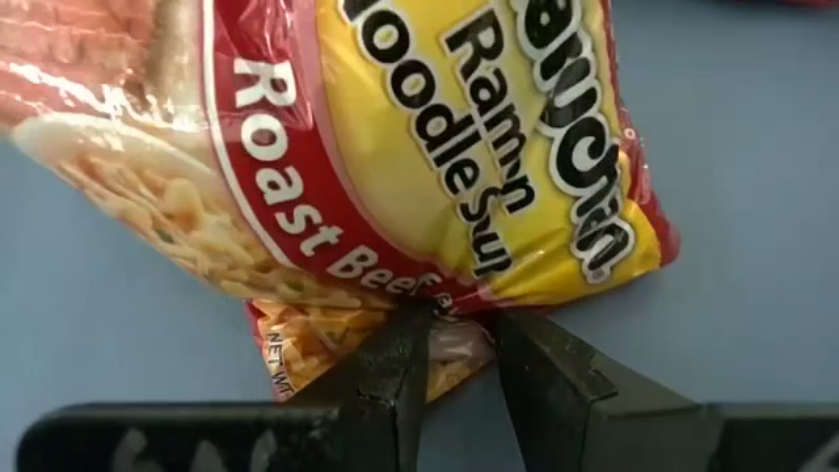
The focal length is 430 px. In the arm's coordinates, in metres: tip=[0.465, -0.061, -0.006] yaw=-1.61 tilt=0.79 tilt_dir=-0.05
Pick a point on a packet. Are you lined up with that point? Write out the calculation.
Packet: at (362, 152)
Where the gripper would land, going straight down: (462, 314)
Offset right in the image ≈ -0.019 m
Offset up in the image ≈ 0.010 m
Image right, in the arm's axes = (cos(yaw), sin(yaw)) = (cos(-1.61), sin(-1.61)) = (-0.039, -0.999)
Image up, in the arm's axes = (-sin(yaw), cos(yaw)) = (0.999, -0.039)
Move = offset right × image right + offset up × image up = -0.019 × (-0.039, -0.999) + 0.010 × (0.999, -0.039) = (0.011, 0.019) m
Goal = tip + move = (0.465, -0.061) + (0.011, 0.019) = (0.476, -0.042) m
Length of the move = √(0.011² + 0.019²) = 0.022 m
Lined up (within 0.02 m)? 0.022 ≥ 0.02, so no
